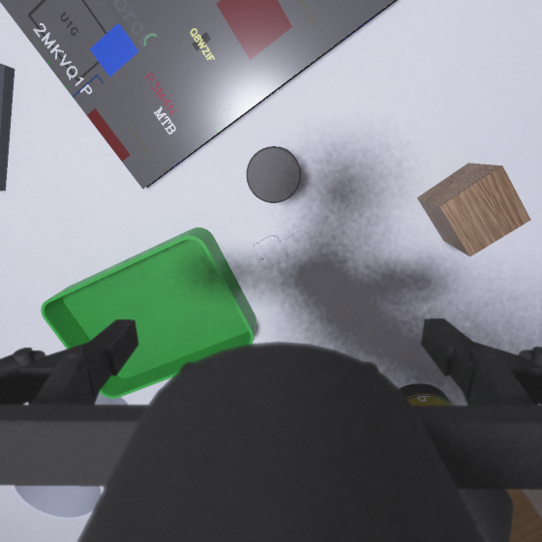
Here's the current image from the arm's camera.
Need depth of the cylinder at <273, 174> from the camera. Round it. Write numbers in words. -> Eight inches
Need depth of the cube at <474, 207> from the camera. Round it. Write numbers in words. -> Nine inches
Need depth of the key at <274, 250> from the camera. Round it. Write numbers in words. -> Twelve inches
Need depth of the spot at <58, 246> from the camera. Round it. Write numbers in words. -> Twelve inches
Need depth of the tray at <161, 308> from the camera. Round it. Write numbers in words. -> Thirteen inches
Need depth of the spot at <329, 218> from the camera. Round it. Write numbers in words. -> Eleven inches
How far away from the viewer does the spot at <64, 313> sit? Round it. Write numbers in words. -> Thirteen inches
